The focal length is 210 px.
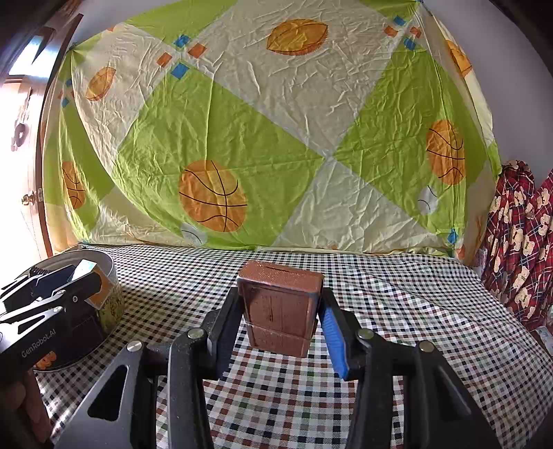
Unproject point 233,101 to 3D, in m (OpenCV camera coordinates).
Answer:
(-0.092, -0.278, 0.359)

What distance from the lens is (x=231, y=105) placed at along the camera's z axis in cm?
36.2

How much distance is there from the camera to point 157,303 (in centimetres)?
27.8

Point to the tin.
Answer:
(111, 297)

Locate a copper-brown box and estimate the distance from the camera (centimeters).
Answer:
(280,307), 10.7 centimeters

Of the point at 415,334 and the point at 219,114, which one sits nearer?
the point at 415,334

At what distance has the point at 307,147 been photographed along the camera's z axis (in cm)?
38.7

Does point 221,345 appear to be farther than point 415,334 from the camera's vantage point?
No

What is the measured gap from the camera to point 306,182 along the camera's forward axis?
41.0 cm

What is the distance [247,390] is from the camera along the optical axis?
6.17 inches

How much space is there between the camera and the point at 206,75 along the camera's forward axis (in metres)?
0.339

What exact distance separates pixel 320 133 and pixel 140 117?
0.416 meters

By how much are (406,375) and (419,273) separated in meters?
0.366

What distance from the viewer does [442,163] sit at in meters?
0.363

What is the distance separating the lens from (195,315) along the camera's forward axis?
261 millimetres

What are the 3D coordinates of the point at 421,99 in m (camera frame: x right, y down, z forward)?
(0.328, -0.319, 0.328)

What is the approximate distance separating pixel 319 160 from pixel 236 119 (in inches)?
7.26

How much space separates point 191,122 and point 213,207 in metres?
0.194
